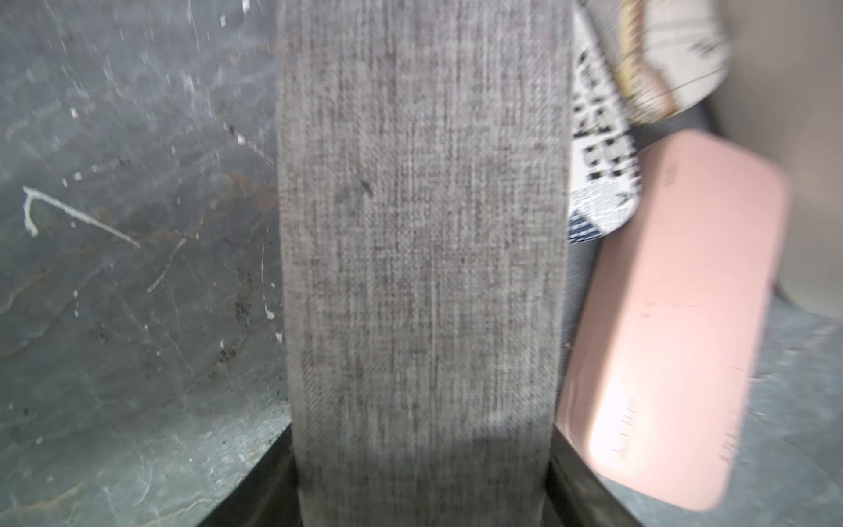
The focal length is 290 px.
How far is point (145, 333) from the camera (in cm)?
15.7
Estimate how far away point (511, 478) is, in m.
0.061
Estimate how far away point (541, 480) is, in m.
0.061
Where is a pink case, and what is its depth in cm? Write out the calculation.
Position in the image: (663, 355)
Edge pixels: (632, 488), (717, 139)
Span in pixels = sqrt((717 - 632)^2 + (488 - 139)^2) = 359 px
Real span: about 16.3 cm
Distance from the camera = focal length * real span / span in pixels = 290 * 16.3 / 359 = 13.2 cm
